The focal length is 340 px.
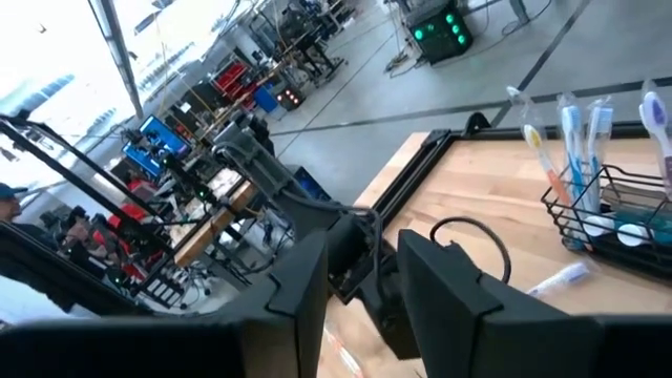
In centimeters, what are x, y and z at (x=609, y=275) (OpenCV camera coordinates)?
(33.6, 10.9, 41.1)

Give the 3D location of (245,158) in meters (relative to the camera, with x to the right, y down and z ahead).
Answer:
(-0.114, -0.036, 0.437)

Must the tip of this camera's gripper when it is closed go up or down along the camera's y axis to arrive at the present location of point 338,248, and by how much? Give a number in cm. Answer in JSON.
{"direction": "down", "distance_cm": 5.1}

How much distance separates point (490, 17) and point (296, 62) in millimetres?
3291

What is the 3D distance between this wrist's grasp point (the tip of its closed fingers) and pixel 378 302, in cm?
26.2

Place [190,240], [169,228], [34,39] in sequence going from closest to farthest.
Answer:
[190,240] < [169,228] < [34,39]

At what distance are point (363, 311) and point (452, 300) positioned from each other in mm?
611

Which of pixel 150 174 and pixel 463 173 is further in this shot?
pixel 150 174

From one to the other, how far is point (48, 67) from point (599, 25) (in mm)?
5168

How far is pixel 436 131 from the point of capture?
34.92 inches

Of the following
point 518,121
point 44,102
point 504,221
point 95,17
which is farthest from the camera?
point 44,102

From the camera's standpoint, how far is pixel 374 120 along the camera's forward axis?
145.63 inches

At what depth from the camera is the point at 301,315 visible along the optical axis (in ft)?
0.206

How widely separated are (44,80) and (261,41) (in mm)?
2886

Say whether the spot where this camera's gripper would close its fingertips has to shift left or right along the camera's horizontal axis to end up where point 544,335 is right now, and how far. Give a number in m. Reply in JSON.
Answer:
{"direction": "right", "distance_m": 0.017}

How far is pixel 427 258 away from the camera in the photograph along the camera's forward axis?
84 millimetres

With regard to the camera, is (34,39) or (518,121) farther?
(34,39)

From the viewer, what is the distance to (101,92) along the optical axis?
172.52 inches

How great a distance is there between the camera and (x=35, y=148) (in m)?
1.597

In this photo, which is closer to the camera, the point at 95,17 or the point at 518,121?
the point at 518,121

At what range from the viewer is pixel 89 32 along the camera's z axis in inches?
147.17

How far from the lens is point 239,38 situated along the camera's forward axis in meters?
5.252

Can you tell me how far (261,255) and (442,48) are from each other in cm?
274.1

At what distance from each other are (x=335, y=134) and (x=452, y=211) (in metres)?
3.576

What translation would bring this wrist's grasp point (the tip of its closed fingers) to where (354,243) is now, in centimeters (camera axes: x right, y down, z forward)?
(1.2, 4.5, 27.1)

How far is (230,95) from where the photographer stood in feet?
17.380

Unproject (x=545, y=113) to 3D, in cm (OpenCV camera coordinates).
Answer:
(124.2, -42.5, 198.8)
